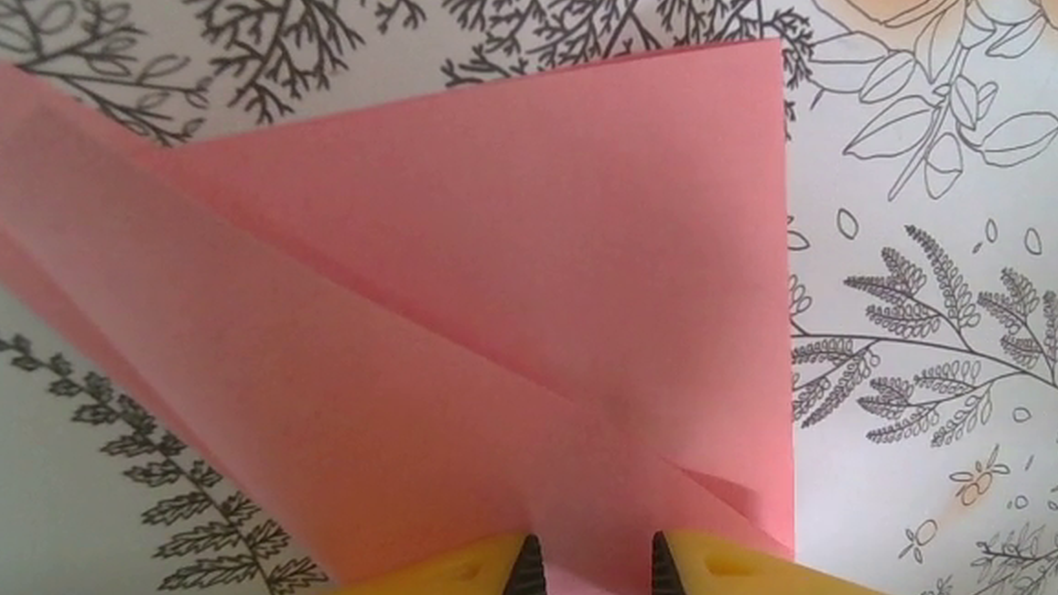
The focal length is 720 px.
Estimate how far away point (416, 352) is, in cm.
7.7
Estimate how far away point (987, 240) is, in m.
0.120
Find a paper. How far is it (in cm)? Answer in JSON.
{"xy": [447, 321], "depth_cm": 7.8}
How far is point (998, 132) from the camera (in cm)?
11.3
